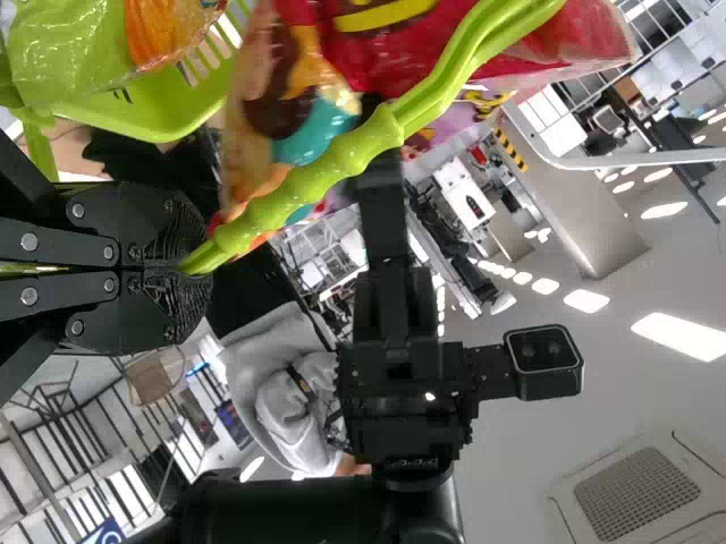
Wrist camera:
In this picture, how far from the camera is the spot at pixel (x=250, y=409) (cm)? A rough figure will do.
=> 160 centimeters
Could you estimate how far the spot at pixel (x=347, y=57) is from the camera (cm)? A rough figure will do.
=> 18 centimeters
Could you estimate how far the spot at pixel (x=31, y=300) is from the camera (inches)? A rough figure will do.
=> 5 inches
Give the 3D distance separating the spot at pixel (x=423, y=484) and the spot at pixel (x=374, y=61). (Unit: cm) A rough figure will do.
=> 22 centimeters
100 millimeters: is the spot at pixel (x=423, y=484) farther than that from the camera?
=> yep
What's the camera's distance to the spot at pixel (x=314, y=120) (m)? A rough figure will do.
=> 0.18 meters
